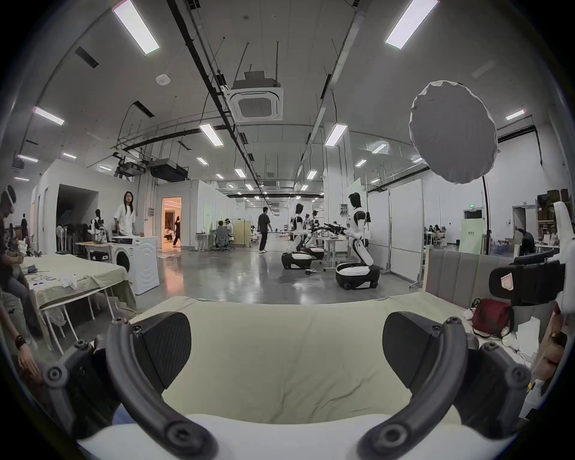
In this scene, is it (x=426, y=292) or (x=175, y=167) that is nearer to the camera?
(x=426, y=292)

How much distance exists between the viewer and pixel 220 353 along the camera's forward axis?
54.1 cm

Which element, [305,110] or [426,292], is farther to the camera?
[305,110]

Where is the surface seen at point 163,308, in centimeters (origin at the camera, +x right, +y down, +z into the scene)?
(-78.9, 50.1, 82.2)

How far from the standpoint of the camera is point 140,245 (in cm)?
184.8

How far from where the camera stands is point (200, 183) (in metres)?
6.540

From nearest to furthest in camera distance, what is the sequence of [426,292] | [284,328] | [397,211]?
1. [284,328]
2. [426,292]
3. [397,211]

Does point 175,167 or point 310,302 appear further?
point 175,167

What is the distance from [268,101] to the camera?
99.68 inches

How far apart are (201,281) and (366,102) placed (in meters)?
6.867

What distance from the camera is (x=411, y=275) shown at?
96.02 inches

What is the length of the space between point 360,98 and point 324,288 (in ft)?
18.800

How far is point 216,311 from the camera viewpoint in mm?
919

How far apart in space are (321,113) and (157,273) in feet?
17.672

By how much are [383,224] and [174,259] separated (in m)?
5.940

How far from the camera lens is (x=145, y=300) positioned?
1642 millimetres

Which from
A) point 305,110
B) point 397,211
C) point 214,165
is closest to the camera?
point 397,211

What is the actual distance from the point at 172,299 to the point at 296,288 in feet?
6.586

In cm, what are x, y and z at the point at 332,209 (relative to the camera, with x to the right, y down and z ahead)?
(162.2, -76.5, 606.4)

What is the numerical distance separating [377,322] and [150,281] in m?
2.960

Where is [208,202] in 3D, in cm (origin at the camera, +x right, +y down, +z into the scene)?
(-365.5, -126.4, 722.7)

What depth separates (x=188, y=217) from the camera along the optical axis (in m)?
6.419

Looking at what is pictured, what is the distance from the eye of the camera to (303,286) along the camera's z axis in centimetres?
280.6
